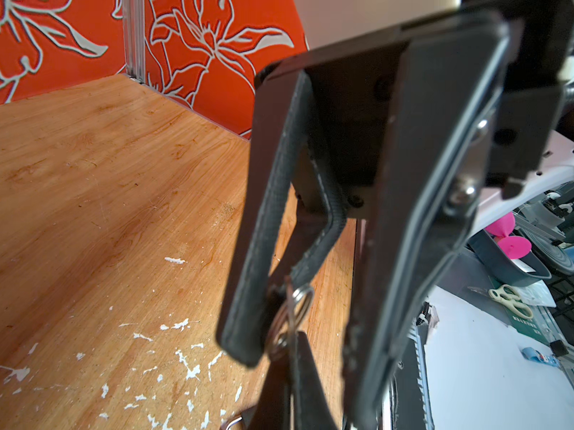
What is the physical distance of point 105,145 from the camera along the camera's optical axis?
0.457 metres

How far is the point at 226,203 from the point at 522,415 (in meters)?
0.632

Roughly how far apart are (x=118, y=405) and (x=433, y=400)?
42.7cm

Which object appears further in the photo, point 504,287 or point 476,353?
point 504,287

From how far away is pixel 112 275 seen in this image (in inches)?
12.80

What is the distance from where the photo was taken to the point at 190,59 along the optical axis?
2.098 feet

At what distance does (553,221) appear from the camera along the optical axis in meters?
1.028

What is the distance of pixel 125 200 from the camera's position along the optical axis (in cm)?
40.2

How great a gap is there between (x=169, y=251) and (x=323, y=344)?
10.64 inches

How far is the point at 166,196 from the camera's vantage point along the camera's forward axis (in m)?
0.436

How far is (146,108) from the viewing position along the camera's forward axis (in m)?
0.574

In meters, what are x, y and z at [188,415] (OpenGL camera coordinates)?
(-0.106, -0.200, -0.267)

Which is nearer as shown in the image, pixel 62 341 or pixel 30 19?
pixel 62 341

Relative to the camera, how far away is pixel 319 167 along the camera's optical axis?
91 mm

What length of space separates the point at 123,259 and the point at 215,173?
0.241 m

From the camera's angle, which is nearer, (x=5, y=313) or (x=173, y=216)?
(x=5, y=313)

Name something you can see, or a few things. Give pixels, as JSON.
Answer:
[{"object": "small silver key ring", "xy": [290, 316]}]

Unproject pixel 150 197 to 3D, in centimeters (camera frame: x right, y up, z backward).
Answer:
(-23.8, 3.0, -42.2)
